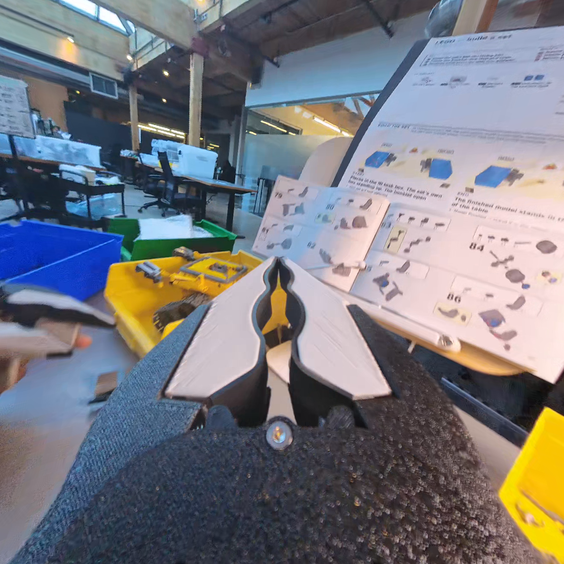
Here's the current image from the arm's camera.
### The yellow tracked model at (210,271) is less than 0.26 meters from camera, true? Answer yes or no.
no

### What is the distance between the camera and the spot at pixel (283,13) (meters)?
It's about 3.802 meters away.

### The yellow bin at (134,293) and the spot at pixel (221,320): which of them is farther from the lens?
The yellow bin at (134,293) is deeper.

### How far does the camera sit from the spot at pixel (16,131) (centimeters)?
It's about 151.2 centimeters away.

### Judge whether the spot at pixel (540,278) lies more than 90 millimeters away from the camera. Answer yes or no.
yes

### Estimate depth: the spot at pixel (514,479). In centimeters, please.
Somewhere near 21.8 centimeters.

